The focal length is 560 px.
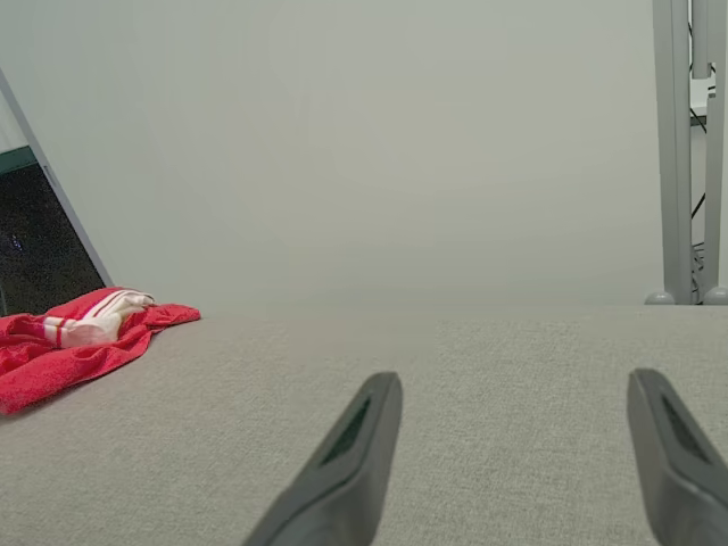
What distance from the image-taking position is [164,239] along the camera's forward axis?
1.05 m

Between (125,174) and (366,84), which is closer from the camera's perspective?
(366,84)

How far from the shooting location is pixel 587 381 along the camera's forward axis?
0.31m

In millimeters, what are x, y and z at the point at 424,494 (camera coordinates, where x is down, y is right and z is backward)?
(107, 29, -271)

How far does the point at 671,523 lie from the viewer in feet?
0.24

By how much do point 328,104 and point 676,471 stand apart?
0.75 meters

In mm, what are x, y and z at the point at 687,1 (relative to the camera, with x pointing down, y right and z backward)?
(-282, 325, -523)

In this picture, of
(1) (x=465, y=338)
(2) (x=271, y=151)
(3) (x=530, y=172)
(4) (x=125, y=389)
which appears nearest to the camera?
(1) (x=465, y=338)

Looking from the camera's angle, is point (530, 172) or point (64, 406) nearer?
point (64, 406)

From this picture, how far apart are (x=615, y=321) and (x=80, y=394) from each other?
1.429 feet

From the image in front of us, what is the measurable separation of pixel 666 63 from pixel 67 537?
2.083ft

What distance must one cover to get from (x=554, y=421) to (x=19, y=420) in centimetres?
42.9

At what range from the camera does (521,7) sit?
0.60m

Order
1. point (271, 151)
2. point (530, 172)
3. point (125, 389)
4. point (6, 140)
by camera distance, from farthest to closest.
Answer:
point (6, 140) → point (271, 151) → point (530, 172) → point (125, 389)

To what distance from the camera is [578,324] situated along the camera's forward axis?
15.23 inches

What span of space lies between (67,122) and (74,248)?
1.06m

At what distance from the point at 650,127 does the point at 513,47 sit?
0.589 feet

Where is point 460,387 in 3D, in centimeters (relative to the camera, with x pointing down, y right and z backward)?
(7.1, 5.8, -34.6)

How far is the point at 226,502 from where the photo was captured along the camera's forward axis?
317 millimetres

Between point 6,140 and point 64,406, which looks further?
point 6,140

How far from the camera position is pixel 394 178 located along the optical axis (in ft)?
2.54

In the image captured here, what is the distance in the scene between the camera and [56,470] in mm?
408

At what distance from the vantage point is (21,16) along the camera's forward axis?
966mm
